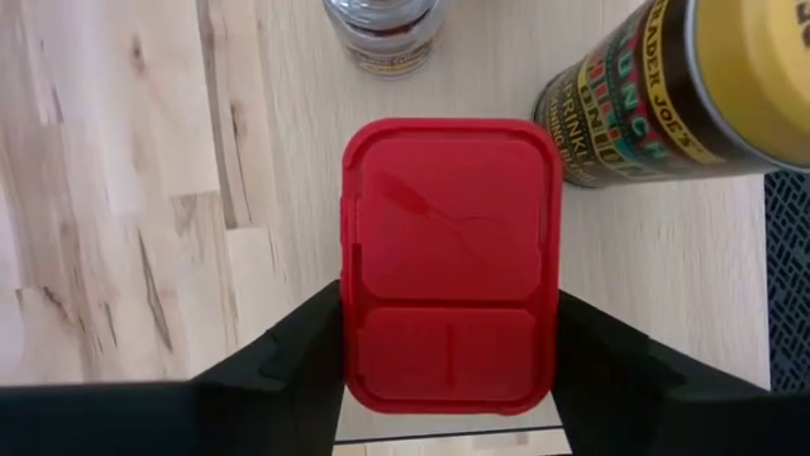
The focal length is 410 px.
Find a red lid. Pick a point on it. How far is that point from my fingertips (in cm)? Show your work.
Where the fingertips would meet: at (446, 301), depth ≈ 10.9 cm
Red lid: at (453, 181), depth ≈ 8.6 cm
Ahead = object depth - fingertip depth = 8.6 - 10.9 = -2.3 cm
Right of the fingertips ≈ -0.1 cm
Down from the fingertips ≈ -2.9 cm
Straight-line distance = √(ahead² + right² + down²) = √((-2.3)² + (-0.1)² + (-2.9)²) = 3.7 cm
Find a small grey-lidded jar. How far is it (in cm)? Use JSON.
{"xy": [386, 27], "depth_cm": 12.3}
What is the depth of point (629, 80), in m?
0.092
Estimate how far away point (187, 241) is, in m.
0.320
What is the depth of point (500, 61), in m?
0.163
